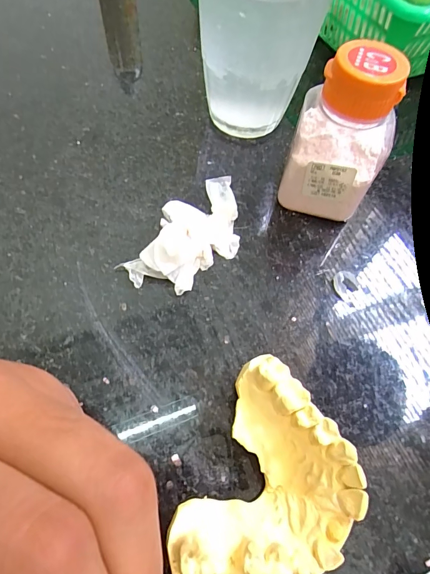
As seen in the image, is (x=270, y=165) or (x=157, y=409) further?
(x=270, y=165)

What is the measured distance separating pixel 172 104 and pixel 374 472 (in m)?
0.23

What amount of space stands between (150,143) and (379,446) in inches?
7.63

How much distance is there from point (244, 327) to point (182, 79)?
18.3 centimetres

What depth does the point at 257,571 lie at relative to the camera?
102 millimetres

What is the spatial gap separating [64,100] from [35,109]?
18 millimetres

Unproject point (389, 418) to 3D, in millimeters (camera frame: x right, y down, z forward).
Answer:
(71, 53, 146)

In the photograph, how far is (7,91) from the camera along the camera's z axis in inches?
8.91

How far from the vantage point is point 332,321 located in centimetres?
16.6

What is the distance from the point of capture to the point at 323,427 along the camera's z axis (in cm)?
11.9

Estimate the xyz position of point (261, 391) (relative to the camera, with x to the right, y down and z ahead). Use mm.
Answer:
(17, 37, 129)

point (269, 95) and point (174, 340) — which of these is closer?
point (174, 340)

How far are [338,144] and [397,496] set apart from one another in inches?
5.98

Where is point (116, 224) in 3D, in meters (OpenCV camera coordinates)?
(-0.050, -0.032, 0.184)

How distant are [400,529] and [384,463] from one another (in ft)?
0.07

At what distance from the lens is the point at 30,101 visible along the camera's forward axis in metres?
0.23

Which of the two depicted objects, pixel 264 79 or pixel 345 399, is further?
pixel 264 79

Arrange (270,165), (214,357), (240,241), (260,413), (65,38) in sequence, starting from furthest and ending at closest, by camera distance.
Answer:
(65,38)
(270,165)
(240,241)
(214,357)
(260,413)

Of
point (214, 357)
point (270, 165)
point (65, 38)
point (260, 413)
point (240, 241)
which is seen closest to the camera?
point (260, 413)

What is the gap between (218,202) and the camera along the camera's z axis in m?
0.19

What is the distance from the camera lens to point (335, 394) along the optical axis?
15.0 cm

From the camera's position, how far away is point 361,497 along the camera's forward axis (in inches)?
4.33

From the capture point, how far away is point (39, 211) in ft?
0.61
